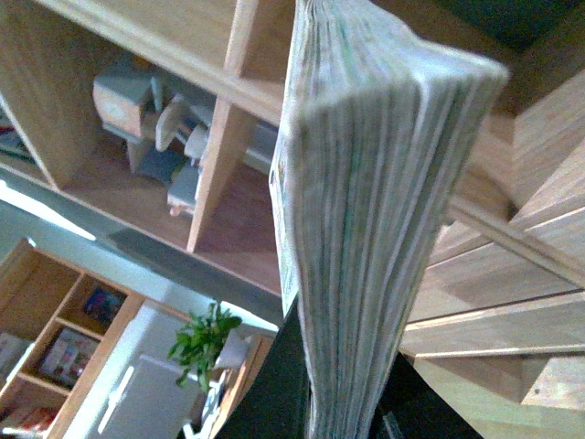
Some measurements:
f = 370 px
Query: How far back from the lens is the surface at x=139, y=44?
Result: 35.0 centimeters
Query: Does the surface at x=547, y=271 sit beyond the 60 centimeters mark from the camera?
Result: No
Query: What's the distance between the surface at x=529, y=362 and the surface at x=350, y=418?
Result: 122.1 centimeters
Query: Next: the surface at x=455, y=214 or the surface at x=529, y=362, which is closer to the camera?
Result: The surface at x=455, y=214
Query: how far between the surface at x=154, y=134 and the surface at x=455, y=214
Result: 48.4 centimeters
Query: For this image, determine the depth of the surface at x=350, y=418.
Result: 6.8 centimeters
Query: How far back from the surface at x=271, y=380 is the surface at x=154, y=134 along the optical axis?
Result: 54.6 centimeters
